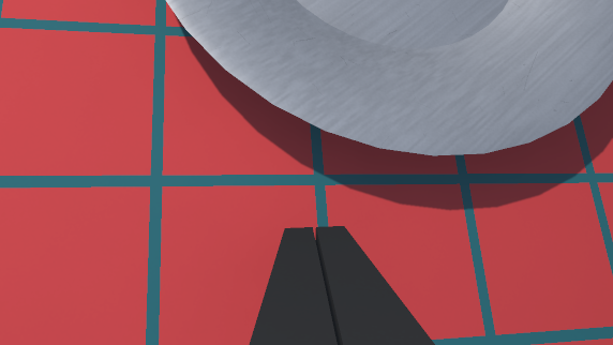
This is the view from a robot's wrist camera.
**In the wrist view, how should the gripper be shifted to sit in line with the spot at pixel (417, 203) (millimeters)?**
Right 31 mm, up 5 mm.

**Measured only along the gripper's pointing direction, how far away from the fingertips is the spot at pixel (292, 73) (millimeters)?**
Roughly 19 mm.

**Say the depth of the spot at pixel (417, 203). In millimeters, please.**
Roughly 143 mm.

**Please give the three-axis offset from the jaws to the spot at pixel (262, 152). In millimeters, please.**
Left 13 mm, up 20 mm, forward 18 mm.

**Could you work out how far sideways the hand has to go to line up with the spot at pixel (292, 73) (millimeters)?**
Left 5 mm.

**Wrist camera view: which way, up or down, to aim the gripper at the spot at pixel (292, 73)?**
Up.

